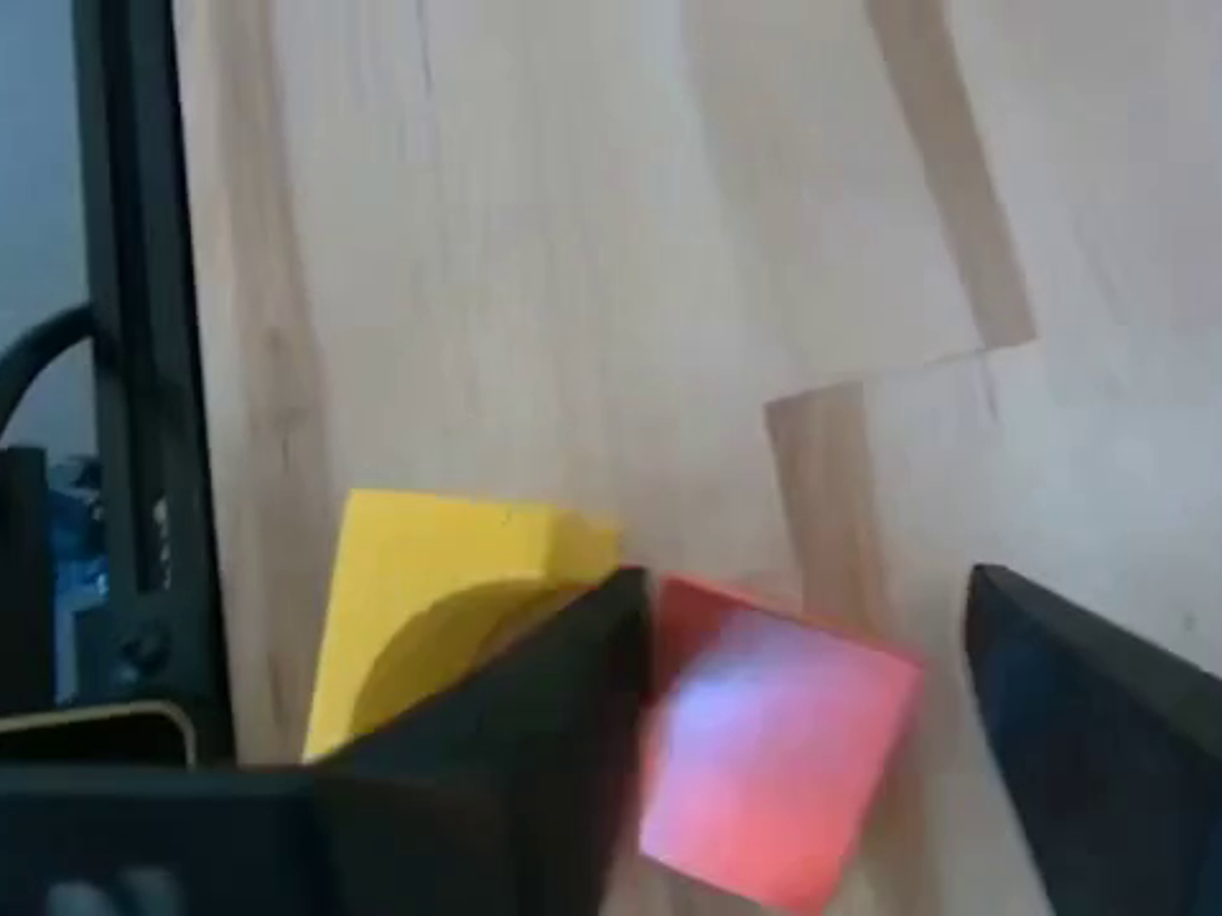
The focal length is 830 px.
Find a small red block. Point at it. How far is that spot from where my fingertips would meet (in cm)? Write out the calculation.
Where the fingertips would meet: pixel (811, 606), depth ≈ 10.9 cm
Small red block: pixel (772, 739), depth ≈ 9.9 cm
Forward = object depth - fingertip depth = 9.9 - 10.9 = -1.0 cm
Right of the fingertips ≈ -0.6 cm
Down from the fingertips ≈ 1.4 cm
Straight-line distance = √(forward² + right² + down²) = √((-1.0)² + (-0.6)² + 1.4²) = 1.8 cm
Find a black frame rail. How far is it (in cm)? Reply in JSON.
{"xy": [133, 382], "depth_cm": 15.0}
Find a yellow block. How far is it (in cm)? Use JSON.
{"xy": [456, 611], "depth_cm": 10.6}
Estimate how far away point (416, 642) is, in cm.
10.5
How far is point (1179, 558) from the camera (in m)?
0.12
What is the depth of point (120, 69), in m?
0.16
